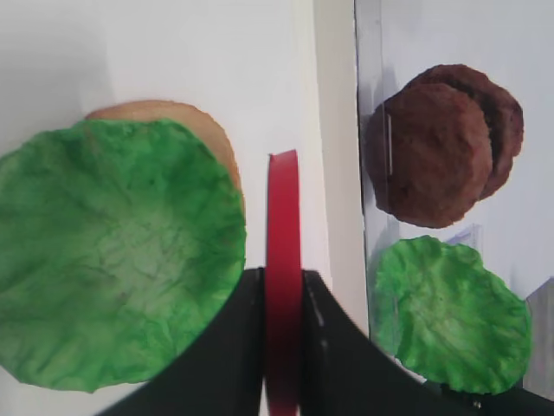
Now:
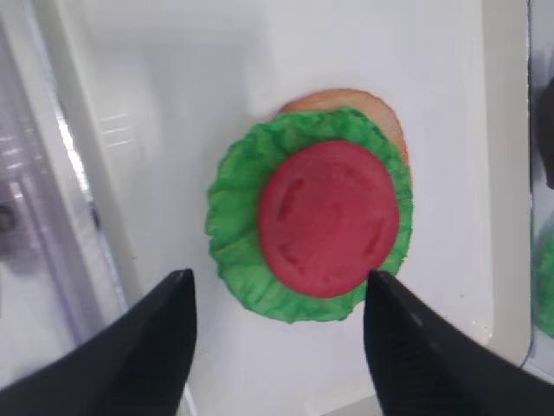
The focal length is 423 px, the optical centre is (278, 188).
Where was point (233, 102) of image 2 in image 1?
[11, 103]
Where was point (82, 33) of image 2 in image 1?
out of view
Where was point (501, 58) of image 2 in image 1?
[331, 85]
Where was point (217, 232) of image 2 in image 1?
out of view
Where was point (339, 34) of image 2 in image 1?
[159, 36]
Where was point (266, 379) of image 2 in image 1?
out of view
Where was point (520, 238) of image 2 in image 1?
[355, 263]
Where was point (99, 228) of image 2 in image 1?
out of view
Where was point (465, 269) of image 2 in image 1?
hidden
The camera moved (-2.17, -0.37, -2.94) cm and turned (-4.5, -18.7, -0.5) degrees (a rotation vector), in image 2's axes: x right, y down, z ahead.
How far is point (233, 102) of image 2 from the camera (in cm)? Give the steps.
Same point in image 1: (11, 103)
Lens distortion: small
Corrected for the turn = (11, 103) rotated by (4.5, 18.7, 0.5) degrees = (174, 80)
Parallax in x = 174 - 233 = -59 px
Pixels from centre = 174 - 278 = -104 px
Depth = (focal length * move right - pixels from centre * move ahead) / parallax = (423 * (-2.17) - (-104) * (-2.94)) / (-59) = (-917.91 - 305.76) / (-59) = -1223.67 / (-59) = 20.7 cm
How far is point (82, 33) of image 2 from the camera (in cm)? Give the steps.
Same point in image 1: out of view, so can't triangulate
Depth by eye: about 18.7 cm
